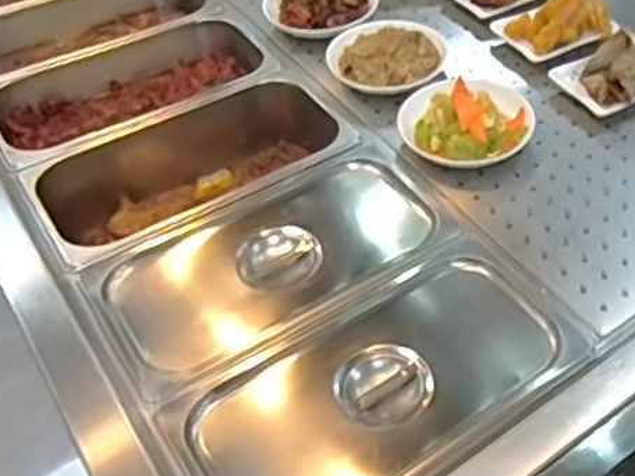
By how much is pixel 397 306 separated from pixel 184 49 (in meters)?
0.561

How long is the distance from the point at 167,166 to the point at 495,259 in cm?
45.7

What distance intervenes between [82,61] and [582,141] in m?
0.637

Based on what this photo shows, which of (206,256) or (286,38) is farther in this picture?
(286,38)

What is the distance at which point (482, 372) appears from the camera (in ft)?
2.171

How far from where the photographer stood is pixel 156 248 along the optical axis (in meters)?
0.800

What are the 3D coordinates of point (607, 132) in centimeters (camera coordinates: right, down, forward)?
(32.3, -11.7, 85.0)

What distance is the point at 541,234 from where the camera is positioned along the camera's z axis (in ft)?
2.496

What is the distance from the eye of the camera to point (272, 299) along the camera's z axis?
0.761m

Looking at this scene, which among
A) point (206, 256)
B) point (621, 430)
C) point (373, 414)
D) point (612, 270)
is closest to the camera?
point (621, 430)

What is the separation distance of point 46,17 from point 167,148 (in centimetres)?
28.1

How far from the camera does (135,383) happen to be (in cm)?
69.8

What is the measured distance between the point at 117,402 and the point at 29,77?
1.710 ft

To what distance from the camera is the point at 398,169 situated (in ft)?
2.764

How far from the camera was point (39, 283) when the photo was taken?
2.559ft

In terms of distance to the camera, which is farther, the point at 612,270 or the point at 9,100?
the point at 9,100

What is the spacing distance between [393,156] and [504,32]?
0.850ft

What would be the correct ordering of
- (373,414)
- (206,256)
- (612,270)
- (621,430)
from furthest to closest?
(206,256), (612,270), (373,414), (621,430)

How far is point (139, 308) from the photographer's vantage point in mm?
752

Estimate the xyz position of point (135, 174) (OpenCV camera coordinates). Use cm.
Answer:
(-20.8, -7.7, 101.0)

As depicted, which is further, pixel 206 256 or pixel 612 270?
pixel 206 256

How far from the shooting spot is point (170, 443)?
65.5 centimetres

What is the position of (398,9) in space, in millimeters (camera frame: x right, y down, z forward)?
(111, -311, 1073)
